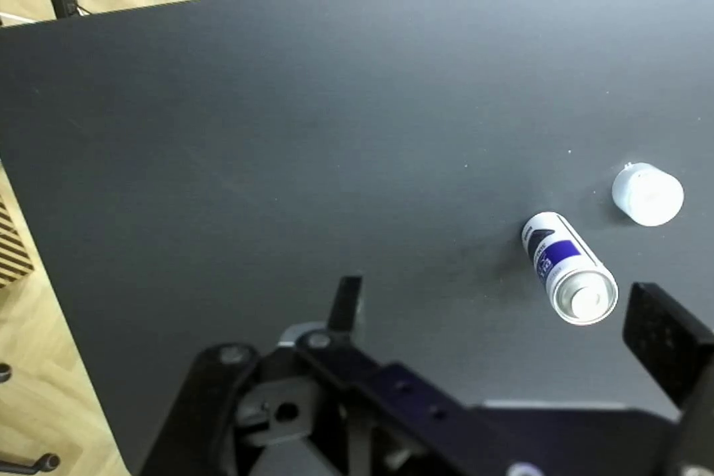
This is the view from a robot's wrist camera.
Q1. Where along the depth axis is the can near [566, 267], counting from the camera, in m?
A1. It's 0.471 m away.

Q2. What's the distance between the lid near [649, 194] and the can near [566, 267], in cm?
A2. My estimate is 13.7 cm.

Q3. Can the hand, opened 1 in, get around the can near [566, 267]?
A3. Nope

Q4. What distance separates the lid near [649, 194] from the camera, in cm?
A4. 52.0 cm, roughly.

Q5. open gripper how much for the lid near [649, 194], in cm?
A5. About 6.0 cm.

